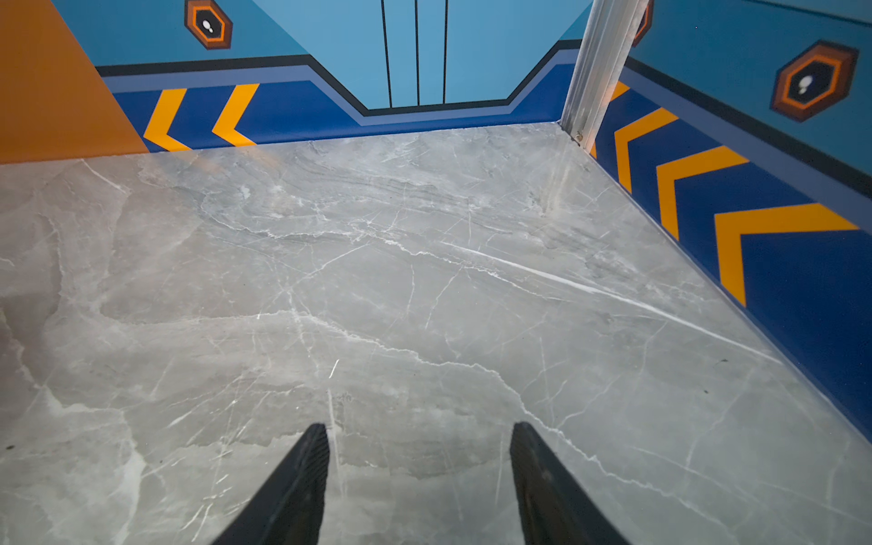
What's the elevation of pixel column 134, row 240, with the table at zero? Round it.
Roughly 0 centimeters
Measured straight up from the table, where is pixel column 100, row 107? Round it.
Roughly 4 centimeters
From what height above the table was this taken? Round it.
Roughly 18 centimeters
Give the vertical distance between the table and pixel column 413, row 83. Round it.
Roughly 4 centimeters
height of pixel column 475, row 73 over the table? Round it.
Roughly 4 centimeters
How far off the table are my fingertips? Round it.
Roughly 7 centimeters
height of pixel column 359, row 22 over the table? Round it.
Roughly 10 centimeters
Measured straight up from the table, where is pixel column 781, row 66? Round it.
Roughly 10 centimeters
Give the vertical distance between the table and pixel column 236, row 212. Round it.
Roughly 0 centimeters
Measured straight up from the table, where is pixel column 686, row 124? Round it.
Roughly 4 centimeters
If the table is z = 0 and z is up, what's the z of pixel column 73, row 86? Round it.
Roughly 6 centimeters
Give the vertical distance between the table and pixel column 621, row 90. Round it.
Roughly 4 centimeters
